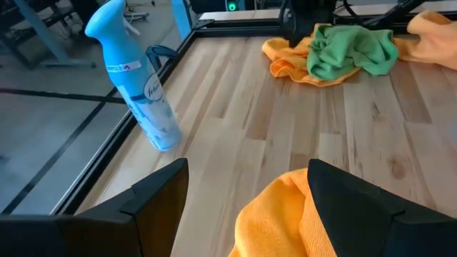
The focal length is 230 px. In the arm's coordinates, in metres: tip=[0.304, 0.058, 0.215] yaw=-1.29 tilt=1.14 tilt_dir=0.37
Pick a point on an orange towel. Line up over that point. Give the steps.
Orange towel: at (280, 230)
Where the gripper would land: below the image
Error right in the image ≈ 0.015 m
Error up in the image ≈ 0.039 m
Image right, in the arm's axes = (cos(yaw), sin(yaw)) = (cos(-1.29), sin(-1.29)) = (0.277, -0.961)
Image up, in the arm's axes = (-sin(yaw), cos(yaw)) = (0.961, 0.277)
Move = error right × image right + error up × image up = 0.015 × (0.277, -0.961) + 0.039 × (0.961, 0.277) = (0.042, -0.004) m
New position = tip + move = (0.304, 0.058) + (0.042, -0.004) = (0.346, 0.054) m
Distance to move = √(0.042² + (-0.004)²) = 0.042 m
Lined up already (within 0.02 m)? 0.042 ≥ 0.02, so no
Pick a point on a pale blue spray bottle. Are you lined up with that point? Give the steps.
Pale blue spray bottle: at (132, 74)
Where the gripper would land: below the image
Error right in the image ≈ -0.151 m
Error up in the image ≈ 0.202 m
Image right, in the arm's axes = (cos(yaw), sin(yaw)) = (cos(-1.29), sin(-1.29)) = (0.277, -0.961)
Image up, in the arm's axes = (-sin(yaw), cos(yaw)) = (0.961, 0.277)
Move = error right × image right + error up × image up = -0.151 × (0.277, -0.961) + 0.202 × (0.961, 0.277) = (0.152, 0.201) m
New position = tip + move = (0.304, 0.058) + (0.152, 0.201) = (0.456, 0.259) m
Distance to move = √(0.152² + 0.201²) = 0.252 m
Lined up (within 0.02 m)? 0.252 ≥ 0.02, so no
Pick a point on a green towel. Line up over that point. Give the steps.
Green towel: at (348, 46)
Where the gripper would land: below the image
Error right in the image ≈ 0.194 m
Error up in the image ≈ 0.368 m
Image right, in the arm's axes = (cos(yaw), sin(yaw)) = (cos(-1.29), sin(-1.29)) = (0.277, -0.961)
Image up, in the arm's axes = (-sin(yaw), cos(yaw)) = (0.961, 0.277)
Move = error right × image right + error up × image up = 0.194 × (0.277, -0.961) + 0.368 × (0.961, 0.277) = (0.407, -0.084) m
New position = tip + move = (0.304, 0.058) + (0.407, -0.084) = (0.711, -0.026) m
Distance to move = √(0.407² + (-0.084)²) = 0.416 m
Lined up already (within 0.02 m)? 0.416 ≥ 0.02, so no
